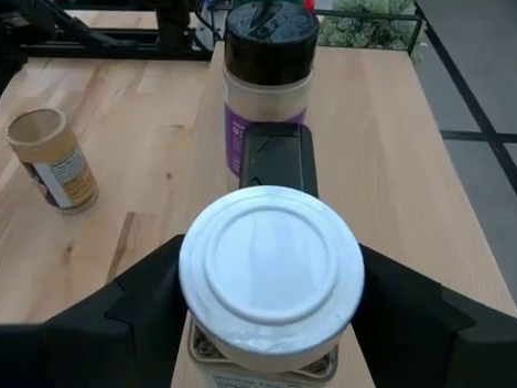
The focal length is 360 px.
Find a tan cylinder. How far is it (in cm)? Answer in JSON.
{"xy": [41, 138], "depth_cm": 35.7}
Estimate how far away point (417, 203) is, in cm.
23.8
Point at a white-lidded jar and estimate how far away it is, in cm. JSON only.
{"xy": [271, 262], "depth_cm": 8.4}
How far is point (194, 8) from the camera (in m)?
0.585
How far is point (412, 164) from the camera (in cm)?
26.2
